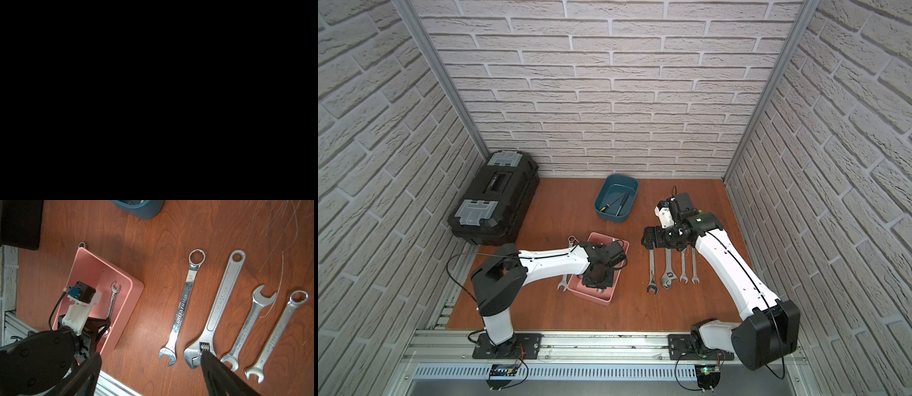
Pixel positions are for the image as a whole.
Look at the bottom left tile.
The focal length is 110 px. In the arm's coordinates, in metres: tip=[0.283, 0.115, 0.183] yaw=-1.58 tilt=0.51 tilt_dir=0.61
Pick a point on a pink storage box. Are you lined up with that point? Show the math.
Pink storage box: pixel (136, 288)
Where the gripper would land: (176, 317)
Gap right in the image ~ -0.082 m
Gap up in the image ~ 0.060 m
Image right, in the arm's axes = (cos(yaw), sin(yaw)) = (cos(-1.58), sin(-1.58)) = (-0.009, -1.000)
Image up, in the arm's axes = (-sin(yaw), cos(yaw)) = (1.000, -0.009)
Move = gap right * image right + gap up * image up = -0.082 * (-0.009, -1.000) + 0.060 * (1.000, -0.009) = (0.061, 0.081) m
Target = tip + move = (0.283, 0.115) + (0.061, 0.081) = (0.344, 0.196) m
Length of the move = sqrt(0.061**2 + 0.081**2) = 0.101 m
Lined up (within 0.02 m)? 0.101 >= 0.02, so no
